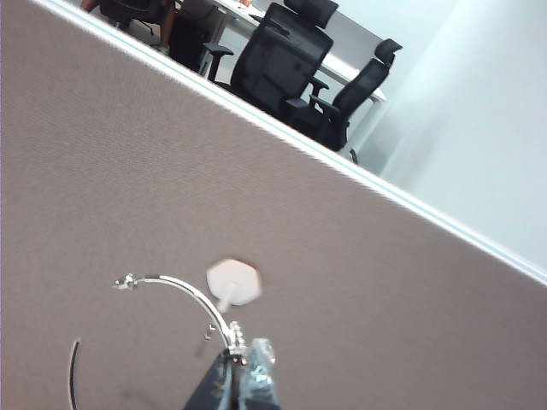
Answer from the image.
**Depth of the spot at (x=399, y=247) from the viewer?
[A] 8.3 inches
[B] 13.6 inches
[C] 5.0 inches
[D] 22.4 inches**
A

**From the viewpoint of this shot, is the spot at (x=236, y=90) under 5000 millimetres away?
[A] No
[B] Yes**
B

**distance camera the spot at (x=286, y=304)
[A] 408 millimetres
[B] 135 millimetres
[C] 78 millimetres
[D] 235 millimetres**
D

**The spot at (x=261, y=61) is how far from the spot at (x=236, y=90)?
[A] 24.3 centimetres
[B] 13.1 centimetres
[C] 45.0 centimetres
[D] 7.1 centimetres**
A

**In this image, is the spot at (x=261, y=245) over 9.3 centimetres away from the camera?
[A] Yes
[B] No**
A

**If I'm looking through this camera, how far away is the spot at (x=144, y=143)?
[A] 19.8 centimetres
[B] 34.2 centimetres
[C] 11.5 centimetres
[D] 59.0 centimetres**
A

